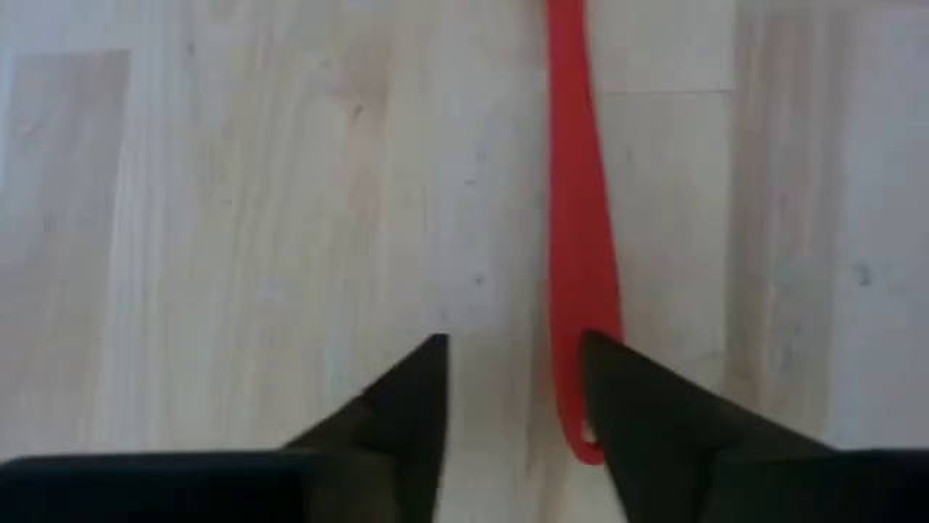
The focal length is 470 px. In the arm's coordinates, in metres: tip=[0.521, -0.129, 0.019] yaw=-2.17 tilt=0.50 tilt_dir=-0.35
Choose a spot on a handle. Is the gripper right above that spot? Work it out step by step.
Handle: at (582, 276)
Spot straight below the gripper: (514, 346)
Offset right in the image: about 0.017 m
Offset up in the image: about 0.018 m
Image right, in the arm's axes = (cos(yaw), sin(yaw)) = (cos(-2.17), sin(-2.17)) = (-0.564, -0.826)
Image up, in the arm's axes = (-sin(yaw), cos(yaw)) = (0.826, -0.564)
Move = offset right * image right + offset up * image up = 0.017 * (-0.564, -0.826) + 0.018 * (0.826, -0.564) = (0.005, -0.024) m
Target = tip + move = (0.521, -0.129) + (0.005, -0.024) = (0.526, -0.153) m
Distance to move = sqrt(0.005^2 + (-0.024)^2) = 0.025 m
Lined up (within 0.02 m)? 0.025 >= 0.02, so no
